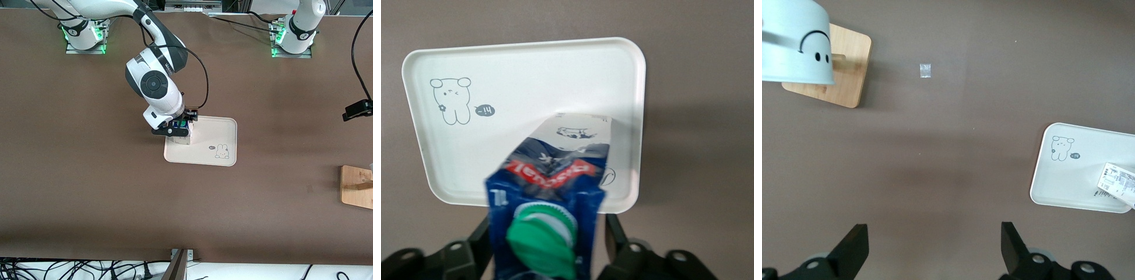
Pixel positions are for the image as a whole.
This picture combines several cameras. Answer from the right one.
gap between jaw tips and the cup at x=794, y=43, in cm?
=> Straight-line range from the fingertips to the cup at x=794, y=43: 22.8 cm.
